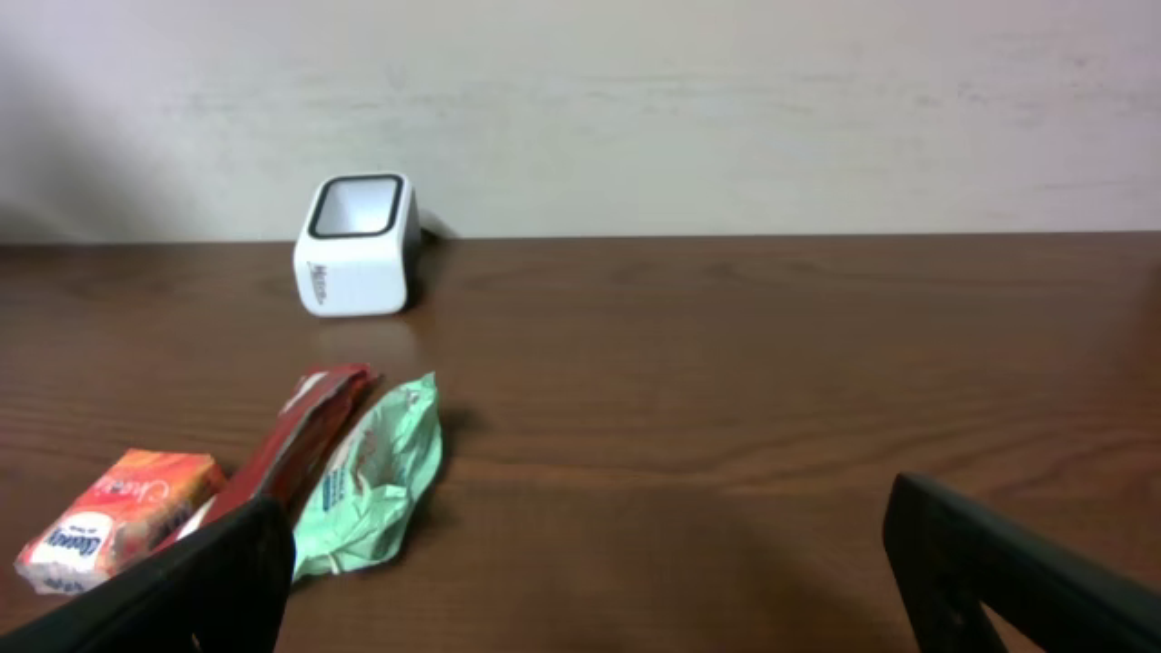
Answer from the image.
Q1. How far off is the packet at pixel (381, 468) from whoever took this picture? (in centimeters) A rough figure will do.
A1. I'd estimate 29 cm.

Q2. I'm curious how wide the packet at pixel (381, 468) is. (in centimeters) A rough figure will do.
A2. The packet at pixel (381, 468): about 5 cm.

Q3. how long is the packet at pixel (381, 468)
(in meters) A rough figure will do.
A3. Looks like 0.11 m.

